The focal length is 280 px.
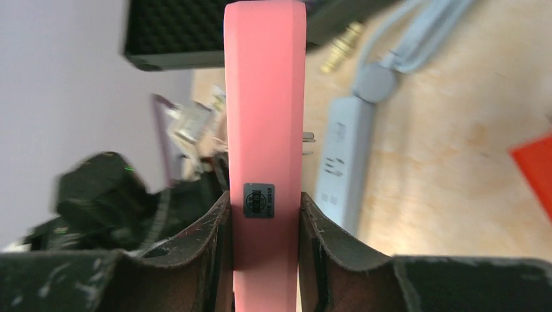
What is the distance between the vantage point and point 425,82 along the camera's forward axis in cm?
25.6

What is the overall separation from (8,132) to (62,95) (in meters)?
0.13

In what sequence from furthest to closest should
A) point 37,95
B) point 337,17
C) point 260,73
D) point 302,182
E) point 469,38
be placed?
point 37,95 > point 302,182 > point 337,17 > point 469,38 > point 260,73

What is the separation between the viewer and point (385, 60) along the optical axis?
269 millimetres

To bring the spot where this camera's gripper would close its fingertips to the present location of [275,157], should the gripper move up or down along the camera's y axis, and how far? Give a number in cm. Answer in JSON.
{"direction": "up", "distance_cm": 2.1}

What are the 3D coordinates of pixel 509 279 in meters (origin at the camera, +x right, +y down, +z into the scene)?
(0.027, 0.014, 0.032)

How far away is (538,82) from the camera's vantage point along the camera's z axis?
0.632ft

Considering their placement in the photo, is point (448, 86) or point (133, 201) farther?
point (133, 201)

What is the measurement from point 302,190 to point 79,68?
630mm

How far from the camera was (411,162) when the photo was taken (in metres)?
0.26

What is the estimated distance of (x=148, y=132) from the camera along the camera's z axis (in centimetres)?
75.8

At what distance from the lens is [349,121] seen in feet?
0.94

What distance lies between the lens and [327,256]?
6.8 centimetres

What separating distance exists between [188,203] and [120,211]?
0.206 ft

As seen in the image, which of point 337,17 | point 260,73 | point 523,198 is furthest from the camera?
point 337,17

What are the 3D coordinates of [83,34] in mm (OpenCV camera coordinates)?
(-458, -293, 661)

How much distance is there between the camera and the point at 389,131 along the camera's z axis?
0.920 feet

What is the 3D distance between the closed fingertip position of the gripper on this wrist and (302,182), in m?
0.23

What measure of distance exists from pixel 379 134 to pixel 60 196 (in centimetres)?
30.3

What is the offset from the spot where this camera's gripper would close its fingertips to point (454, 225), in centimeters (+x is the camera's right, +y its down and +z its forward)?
(14.9, 3.5, 7.8)

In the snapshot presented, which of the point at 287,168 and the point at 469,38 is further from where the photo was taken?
the point at 469,38

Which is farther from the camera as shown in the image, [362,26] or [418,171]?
[362,26]

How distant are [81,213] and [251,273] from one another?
0.21 metres

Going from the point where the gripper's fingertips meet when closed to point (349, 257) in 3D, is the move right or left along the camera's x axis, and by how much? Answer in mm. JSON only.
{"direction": "right", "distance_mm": 22}

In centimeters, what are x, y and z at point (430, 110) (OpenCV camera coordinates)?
(13.8, -4.3, 25.0)

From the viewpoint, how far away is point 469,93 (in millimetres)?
226

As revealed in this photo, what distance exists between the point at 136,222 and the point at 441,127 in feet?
0.96
